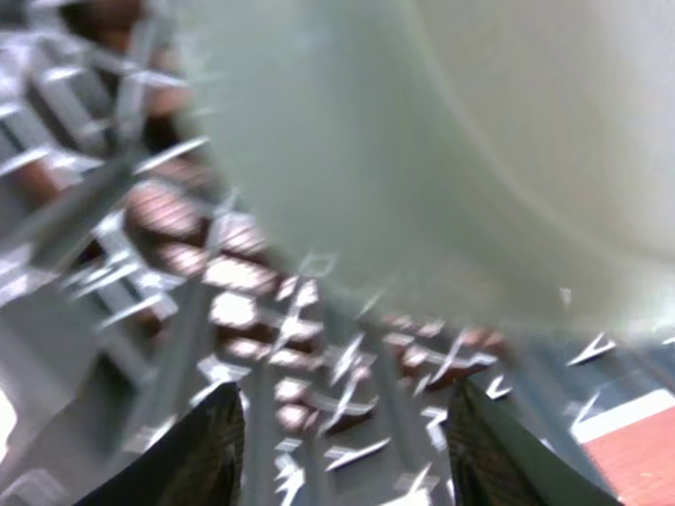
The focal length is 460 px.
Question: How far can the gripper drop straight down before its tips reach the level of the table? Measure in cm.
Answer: ~10.3 cm

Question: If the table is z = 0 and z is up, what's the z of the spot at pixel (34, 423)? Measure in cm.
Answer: ~5.8 cm

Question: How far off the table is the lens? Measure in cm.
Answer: ~17.0 cm

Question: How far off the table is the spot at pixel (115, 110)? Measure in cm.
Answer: ~0.0 cm

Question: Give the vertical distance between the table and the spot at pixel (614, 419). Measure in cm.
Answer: ~2.6 cm

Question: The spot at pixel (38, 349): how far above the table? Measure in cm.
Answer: ~3.7 cm

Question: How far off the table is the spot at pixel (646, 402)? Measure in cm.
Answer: ~2.6 cm

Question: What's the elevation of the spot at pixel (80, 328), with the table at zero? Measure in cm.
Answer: ~1.7 cm

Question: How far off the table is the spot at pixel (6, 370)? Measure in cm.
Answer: ~5.2 cm

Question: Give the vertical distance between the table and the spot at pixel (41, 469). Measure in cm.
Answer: ~6.8 cm

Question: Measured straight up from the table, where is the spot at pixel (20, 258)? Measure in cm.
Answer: ~7.8 cm

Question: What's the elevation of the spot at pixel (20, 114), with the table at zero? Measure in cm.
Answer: ~0.0 cm

